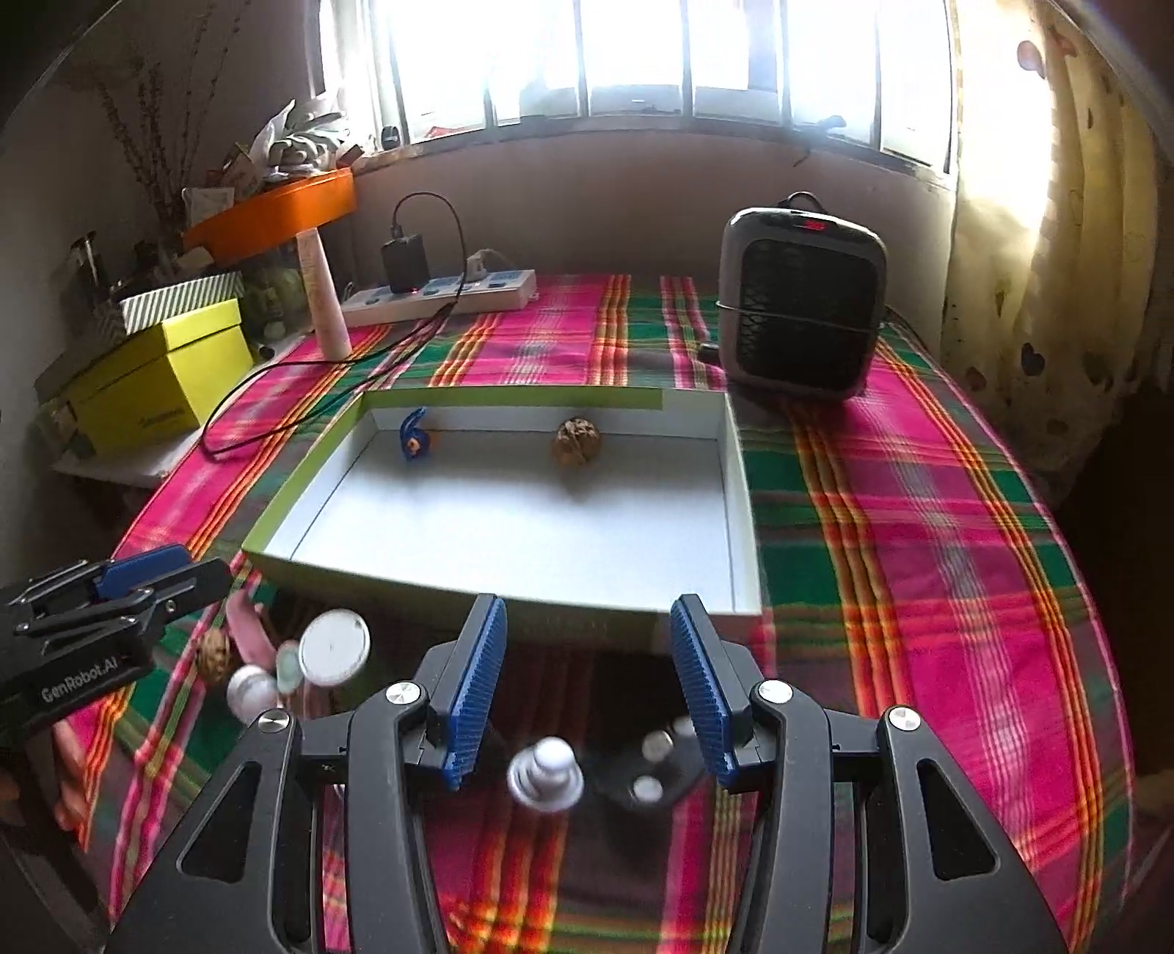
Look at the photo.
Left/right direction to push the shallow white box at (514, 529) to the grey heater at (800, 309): right.
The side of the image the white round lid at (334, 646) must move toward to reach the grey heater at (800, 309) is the right.
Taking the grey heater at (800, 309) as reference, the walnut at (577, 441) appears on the left side in the photo.
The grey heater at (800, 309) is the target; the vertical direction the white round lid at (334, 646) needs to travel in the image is up.
